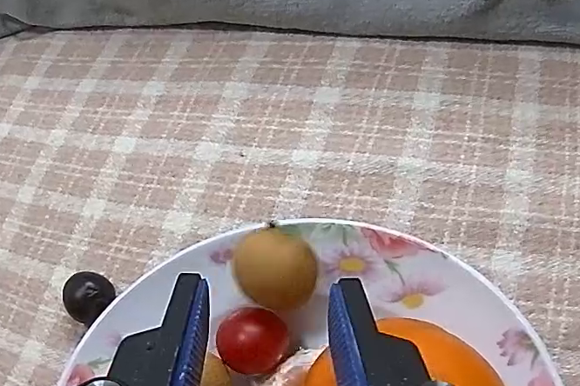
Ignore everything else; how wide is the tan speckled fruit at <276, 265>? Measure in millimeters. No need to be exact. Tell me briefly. Close to 30 mm.
